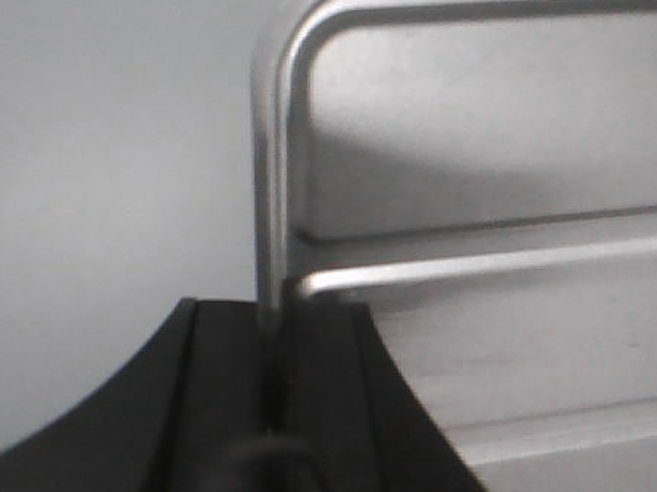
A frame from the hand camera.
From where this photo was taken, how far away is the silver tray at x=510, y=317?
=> 16.3 cm
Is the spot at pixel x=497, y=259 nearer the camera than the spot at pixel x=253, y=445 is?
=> No
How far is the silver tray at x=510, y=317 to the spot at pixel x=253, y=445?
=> 8.8 cm
